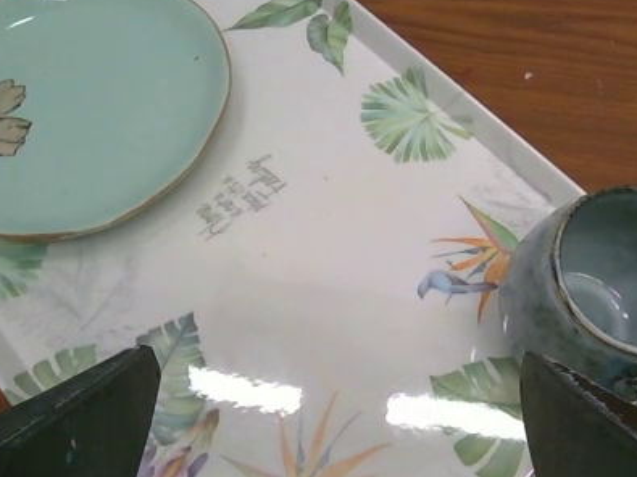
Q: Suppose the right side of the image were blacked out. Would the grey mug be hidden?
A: Yes
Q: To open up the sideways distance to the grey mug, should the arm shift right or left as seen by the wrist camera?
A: Left
